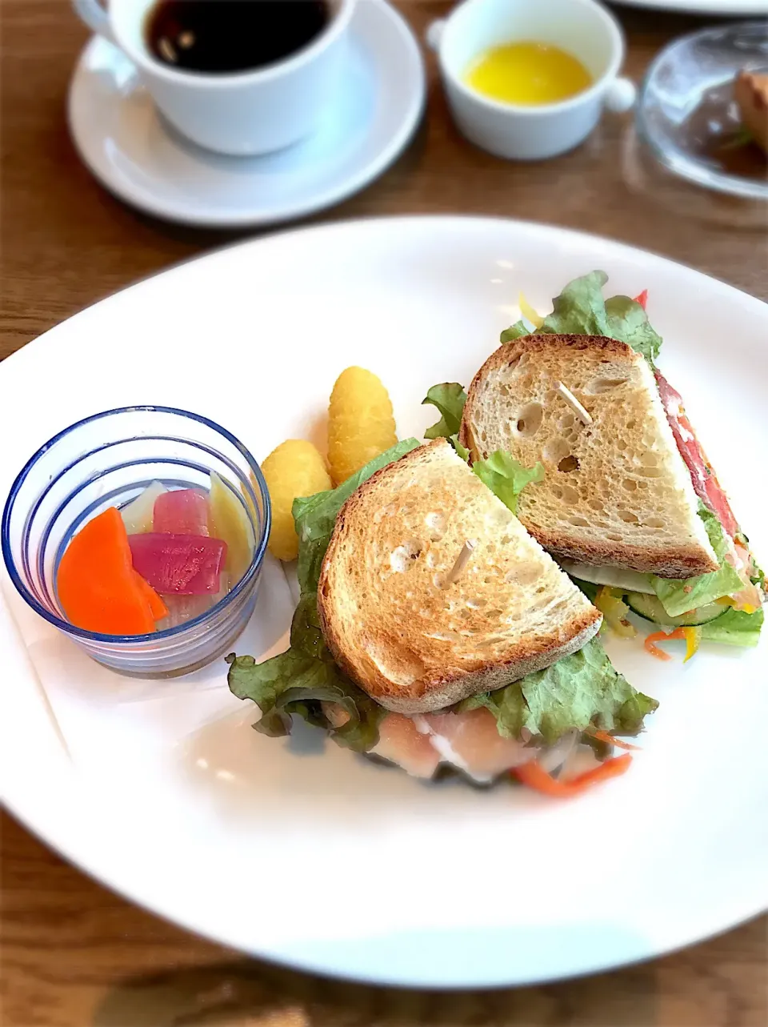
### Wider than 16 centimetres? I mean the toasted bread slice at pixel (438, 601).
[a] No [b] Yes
a

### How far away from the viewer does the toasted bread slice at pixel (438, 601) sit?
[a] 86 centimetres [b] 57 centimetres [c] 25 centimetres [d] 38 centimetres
d

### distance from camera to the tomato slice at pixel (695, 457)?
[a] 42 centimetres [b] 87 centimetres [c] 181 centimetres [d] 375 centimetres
a

